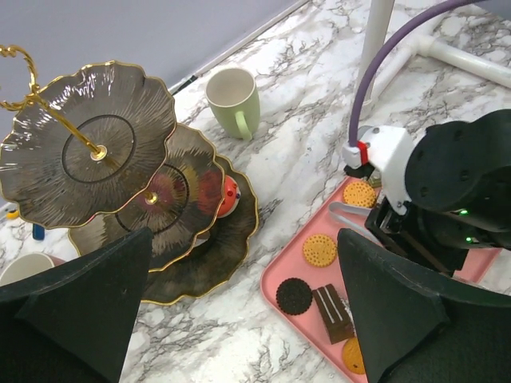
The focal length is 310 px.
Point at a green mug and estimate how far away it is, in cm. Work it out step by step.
Pixel: (231, 89)
Edges: (212, 110), (259, 99)
Span in the image = sqrt((259 - 212)^2 + (110 - 99)^2) = 48 px
Actual span: about 7.6 cm
Distance = focal length * actual span / span in the image = 310 * 7.6 / 48 = 49.1 cm
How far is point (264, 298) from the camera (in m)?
0.44
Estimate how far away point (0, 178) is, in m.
0.28
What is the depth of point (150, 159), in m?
0.27
